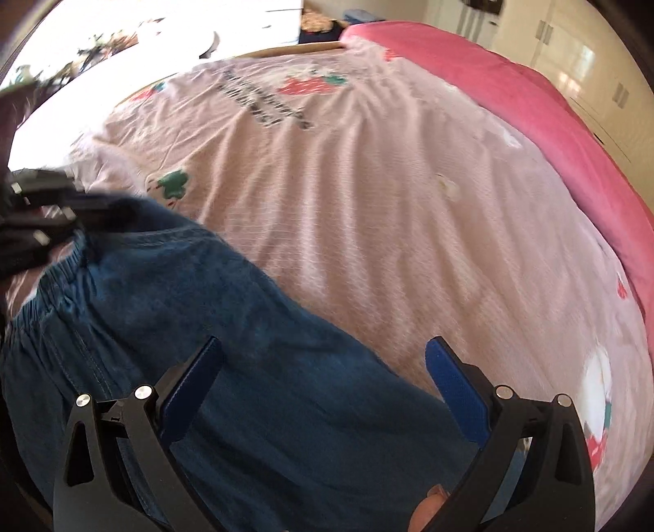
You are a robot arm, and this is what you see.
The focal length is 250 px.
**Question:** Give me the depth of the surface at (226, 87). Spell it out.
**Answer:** twenty-eight centimetres

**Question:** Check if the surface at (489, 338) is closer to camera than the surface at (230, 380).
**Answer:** no

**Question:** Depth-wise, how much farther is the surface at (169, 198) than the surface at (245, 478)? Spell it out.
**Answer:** eight centimetres

